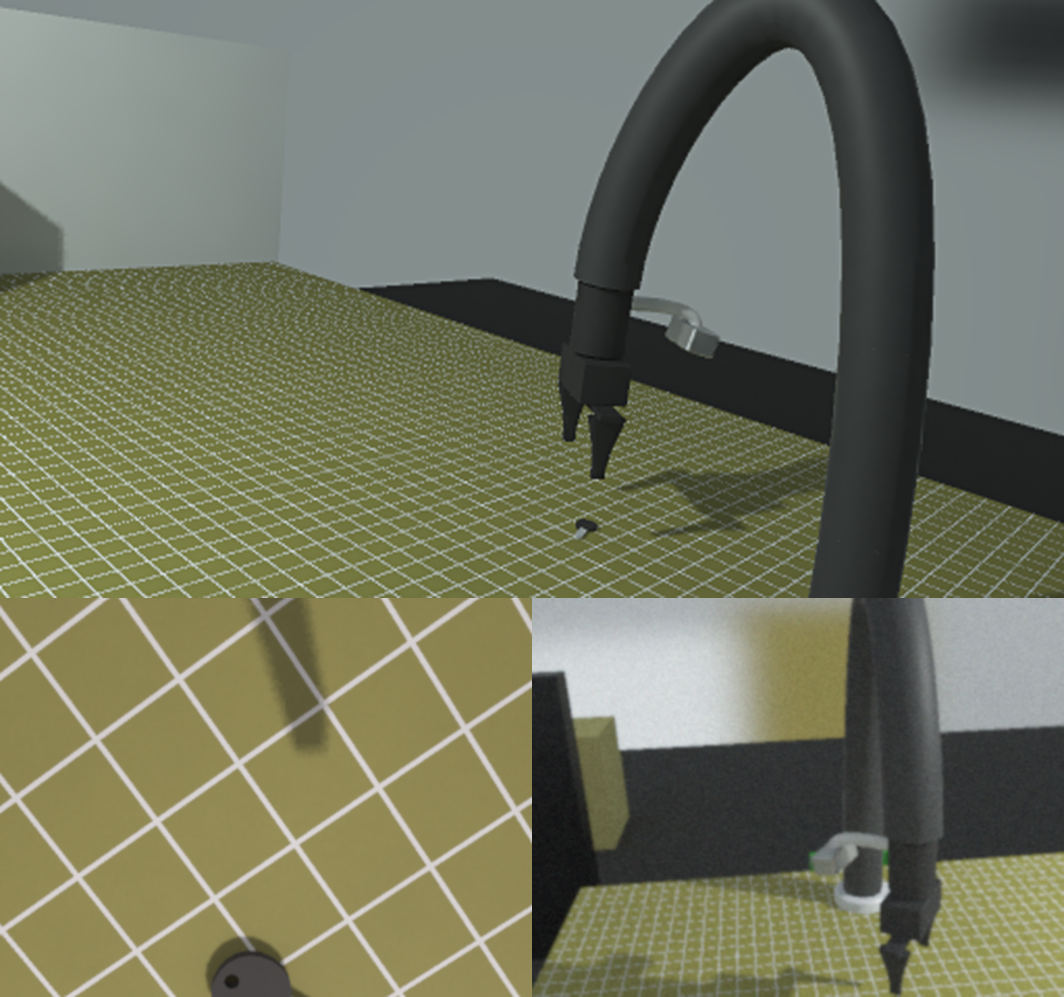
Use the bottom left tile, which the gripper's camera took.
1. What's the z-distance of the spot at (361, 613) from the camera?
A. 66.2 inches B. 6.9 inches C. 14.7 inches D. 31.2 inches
B
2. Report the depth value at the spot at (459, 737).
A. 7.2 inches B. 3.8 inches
A
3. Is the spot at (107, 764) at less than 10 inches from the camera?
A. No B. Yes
B
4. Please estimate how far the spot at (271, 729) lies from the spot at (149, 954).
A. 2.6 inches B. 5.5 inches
A
